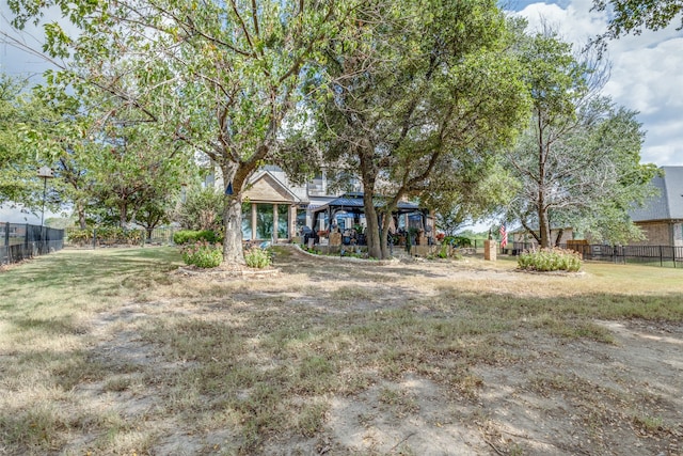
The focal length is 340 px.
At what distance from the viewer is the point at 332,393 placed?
2.79m

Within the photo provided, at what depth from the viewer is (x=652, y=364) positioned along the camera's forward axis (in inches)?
142

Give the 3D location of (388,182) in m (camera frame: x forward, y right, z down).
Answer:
(16.19, 2.28, -2.20)

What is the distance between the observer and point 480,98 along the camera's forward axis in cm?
960

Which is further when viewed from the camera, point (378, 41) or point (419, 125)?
point (419, 125)

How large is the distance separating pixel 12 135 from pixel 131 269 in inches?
491

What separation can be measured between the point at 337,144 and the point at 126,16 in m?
8.13

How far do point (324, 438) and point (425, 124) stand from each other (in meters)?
12.2

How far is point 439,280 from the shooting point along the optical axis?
9.73m

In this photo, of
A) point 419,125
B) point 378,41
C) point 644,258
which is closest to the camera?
point 378,41

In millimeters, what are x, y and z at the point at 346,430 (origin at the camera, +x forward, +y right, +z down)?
(2289, 33, 1378)

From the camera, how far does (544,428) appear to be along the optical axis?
2332 mm

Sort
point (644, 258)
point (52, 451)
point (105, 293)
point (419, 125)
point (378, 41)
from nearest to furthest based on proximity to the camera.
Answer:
point (52, 451) → point (105, 293) → point (378, 41) → point (419, 125) → point (644, 258)

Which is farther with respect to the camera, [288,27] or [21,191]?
[21,191]

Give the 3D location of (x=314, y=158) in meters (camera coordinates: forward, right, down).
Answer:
(13.90, -1.12, -2.86)

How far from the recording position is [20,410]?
2529mm

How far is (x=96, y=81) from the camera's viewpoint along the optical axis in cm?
672

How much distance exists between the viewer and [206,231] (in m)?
23.5

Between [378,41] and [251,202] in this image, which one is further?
[251,202]

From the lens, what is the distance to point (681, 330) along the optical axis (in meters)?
5.05

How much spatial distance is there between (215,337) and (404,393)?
8.31 ft

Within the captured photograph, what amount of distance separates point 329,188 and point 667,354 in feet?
47.4

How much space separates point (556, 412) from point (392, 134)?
11556 millimetres
